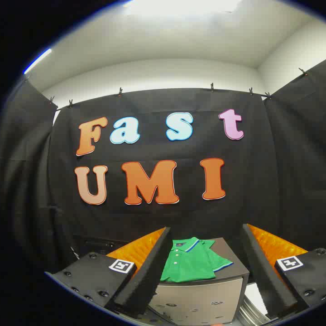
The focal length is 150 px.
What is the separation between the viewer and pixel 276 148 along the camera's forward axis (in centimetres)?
96.5

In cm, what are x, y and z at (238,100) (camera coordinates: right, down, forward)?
(63.5, -66.4, 107.8)

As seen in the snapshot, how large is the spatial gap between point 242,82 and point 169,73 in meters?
1.097

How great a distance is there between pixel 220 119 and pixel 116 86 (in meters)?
1.497

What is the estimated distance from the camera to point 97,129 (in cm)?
109.0

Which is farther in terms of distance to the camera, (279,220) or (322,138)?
(279,220)

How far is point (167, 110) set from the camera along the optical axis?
1.081 metres

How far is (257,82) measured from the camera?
5.396 ft

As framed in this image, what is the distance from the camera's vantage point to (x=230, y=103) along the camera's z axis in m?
1.074

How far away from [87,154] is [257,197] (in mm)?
1374

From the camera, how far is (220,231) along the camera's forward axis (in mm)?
876

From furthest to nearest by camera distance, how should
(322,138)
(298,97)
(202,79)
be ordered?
(202,79)
(298,97)
(322,138)

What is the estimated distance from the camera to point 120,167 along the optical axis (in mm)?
1005

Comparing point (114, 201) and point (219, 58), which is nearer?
point (114, 201)

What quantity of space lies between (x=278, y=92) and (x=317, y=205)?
1.240 m

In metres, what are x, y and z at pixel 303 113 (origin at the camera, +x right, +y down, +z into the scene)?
(1.031, -0.474, 0.659)

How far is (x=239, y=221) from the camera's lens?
0.878m

